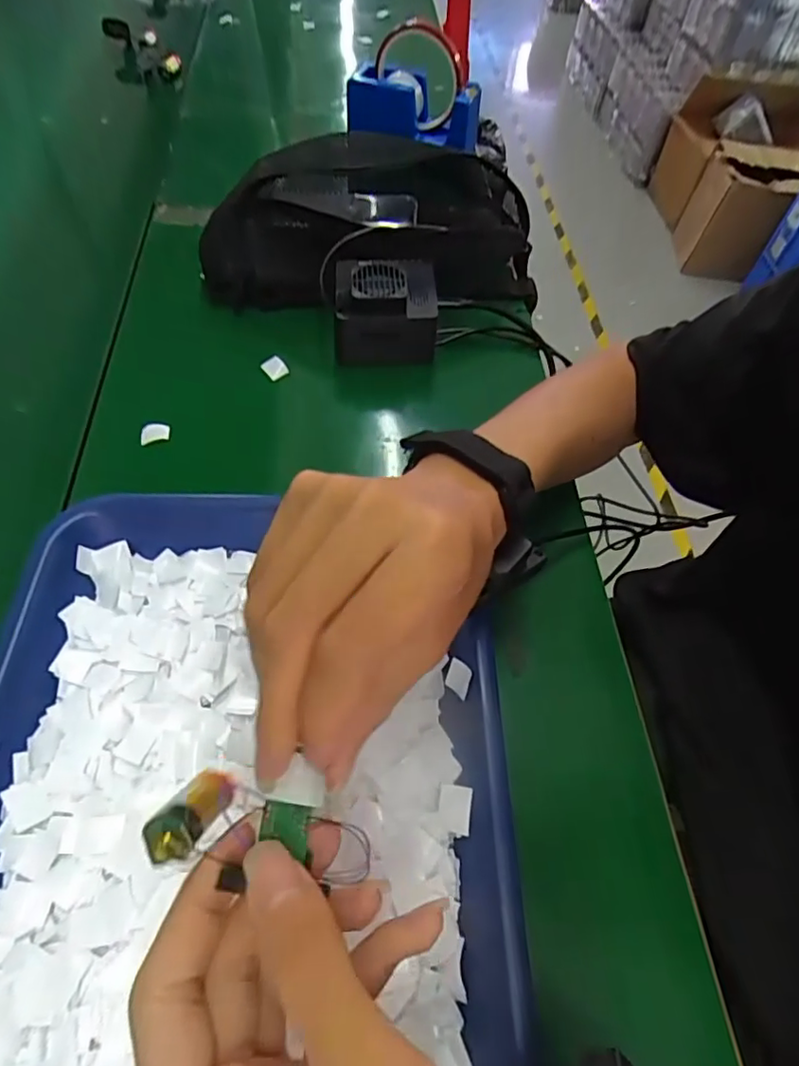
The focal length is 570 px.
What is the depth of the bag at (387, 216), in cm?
50.1
